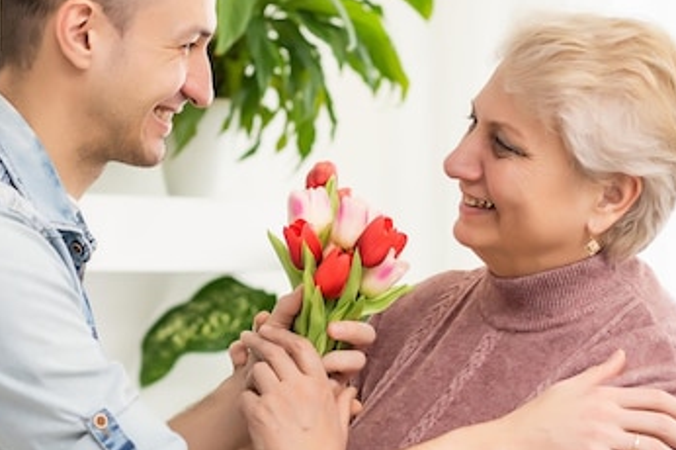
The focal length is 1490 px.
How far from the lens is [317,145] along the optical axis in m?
3.95

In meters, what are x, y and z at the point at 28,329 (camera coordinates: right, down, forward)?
(-0.28, 0.09, 1.37)

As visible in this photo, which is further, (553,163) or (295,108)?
(295,108)

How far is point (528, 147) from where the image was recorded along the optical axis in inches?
71.2

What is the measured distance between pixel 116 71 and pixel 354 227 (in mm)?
336

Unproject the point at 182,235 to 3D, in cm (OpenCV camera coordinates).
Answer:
(-33, 2, 323)

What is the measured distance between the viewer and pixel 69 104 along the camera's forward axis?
159 cm

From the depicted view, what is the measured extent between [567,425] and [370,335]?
306 mm

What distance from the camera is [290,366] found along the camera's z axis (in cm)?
175

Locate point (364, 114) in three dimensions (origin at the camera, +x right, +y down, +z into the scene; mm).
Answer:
(72, -302, 4080)

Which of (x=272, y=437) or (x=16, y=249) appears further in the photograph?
(x=272, y=437)

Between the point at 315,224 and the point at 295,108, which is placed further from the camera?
the point at 295,108

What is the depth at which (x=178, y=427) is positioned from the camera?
1.91 m

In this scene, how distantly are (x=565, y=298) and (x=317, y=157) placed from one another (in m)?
2.17

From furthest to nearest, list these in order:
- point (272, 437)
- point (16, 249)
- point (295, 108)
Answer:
point (295, 108) → point (272, 437) → point (16, 249)

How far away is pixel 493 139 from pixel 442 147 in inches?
85.3

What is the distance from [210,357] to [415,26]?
108 cm

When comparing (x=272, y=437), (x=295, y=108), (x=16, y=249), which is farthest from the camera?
(x=295, y=108)

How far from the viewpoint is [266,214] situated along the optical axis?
3.40 m

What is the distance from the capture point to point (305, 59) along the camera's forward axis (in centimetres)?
329

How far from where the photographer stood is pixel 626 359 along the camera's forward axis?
1708 millimetres

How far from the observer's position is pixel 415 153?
4075 mm

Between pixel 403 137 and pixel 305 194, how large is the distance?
234 cm
